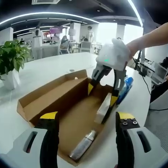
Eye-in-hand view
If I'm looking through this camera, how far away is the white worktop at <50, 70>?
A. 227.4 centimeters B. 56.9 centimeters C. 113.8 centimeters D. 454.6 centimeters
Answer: B
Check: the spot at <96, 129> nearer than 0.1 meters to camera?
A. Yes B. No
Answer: B
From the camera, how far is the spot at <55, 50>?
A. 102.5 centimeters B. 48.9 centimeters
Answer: A
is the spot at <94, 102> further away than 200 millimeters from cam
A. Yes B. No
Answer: A
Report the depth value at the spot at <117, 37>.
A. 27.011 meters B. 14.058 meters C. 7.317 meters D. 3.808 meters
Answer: D
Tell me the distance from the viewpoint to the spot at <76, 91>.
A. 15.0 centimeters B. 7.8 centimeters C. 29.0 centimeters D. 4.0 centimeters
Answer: C
